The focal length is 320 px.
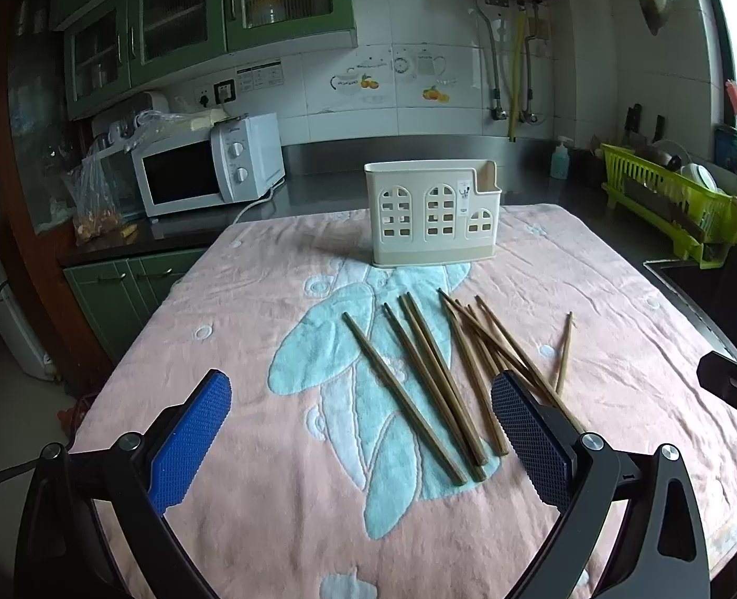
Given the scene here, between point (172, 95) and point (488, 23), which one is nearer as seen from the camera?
point (488, 23)

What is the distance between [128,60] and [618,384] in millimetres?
1376

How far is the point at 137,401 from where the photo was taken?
27.5 cm

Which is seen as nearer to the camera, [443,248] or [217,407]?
[217,407]

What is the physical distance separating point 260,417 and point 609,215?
90.9 centimetres

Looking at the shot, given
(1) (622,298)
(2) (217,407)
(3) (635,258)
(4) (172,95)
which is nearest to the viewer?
(2) (217,407)

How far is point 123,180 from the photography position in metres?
0.891

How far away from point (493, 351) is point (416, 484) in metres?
0.159

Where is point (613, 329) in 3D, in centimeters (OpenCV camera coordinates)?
(30.4, 4.2, 31.6)

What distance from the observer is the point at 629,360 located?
0.267 metres

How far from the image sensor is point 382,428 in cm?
25.9

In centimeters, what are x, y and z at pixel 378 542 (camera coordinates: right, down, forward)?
(0.8, 16.7, 17.6)

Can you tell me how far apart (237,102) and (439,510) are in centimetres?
132.3

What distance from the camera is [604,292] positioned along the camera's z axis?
0.376 meters

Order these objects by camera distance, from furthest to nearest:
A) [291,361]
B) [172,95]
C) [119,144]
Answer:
[172,95] > [119,144] > [291,361]

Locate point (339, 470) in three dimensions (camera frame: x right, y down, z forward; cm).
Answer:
(-2.1, 13.4, 22.7)

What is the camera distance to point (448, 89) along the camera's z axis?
3.244 feet

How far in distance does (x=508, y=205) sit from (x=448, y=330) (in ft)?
1.539

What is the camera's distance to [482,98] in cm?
99.9

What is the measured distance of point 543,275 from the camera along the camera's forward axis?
42.6 centimetres

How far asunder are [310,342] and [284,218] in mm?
433

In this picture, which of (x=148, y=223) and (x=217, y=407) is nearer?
(x=217, y=407)

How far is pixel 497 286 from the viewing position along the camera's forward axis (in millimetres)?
413
